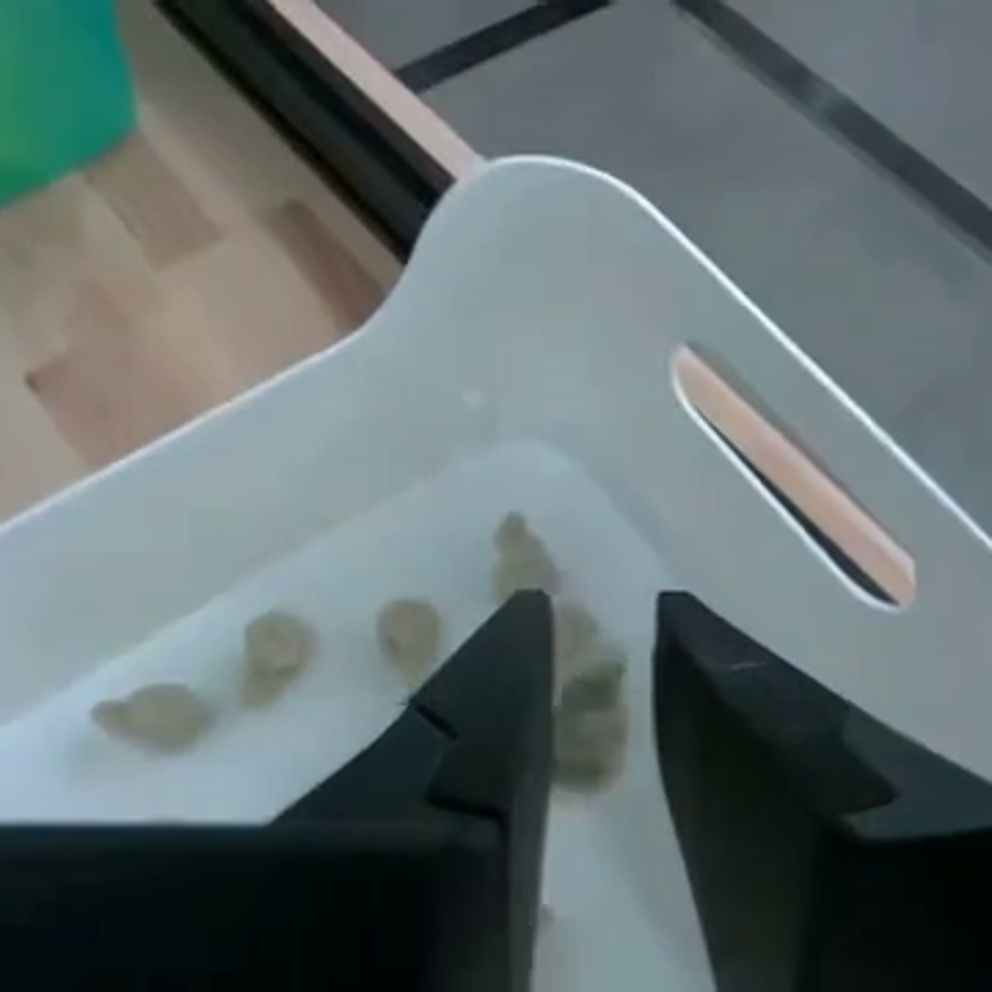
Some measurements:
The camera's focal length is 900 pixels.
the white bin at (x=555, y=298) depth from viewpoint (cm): 17
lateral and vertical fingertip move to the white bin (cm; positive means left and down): [1, -3]
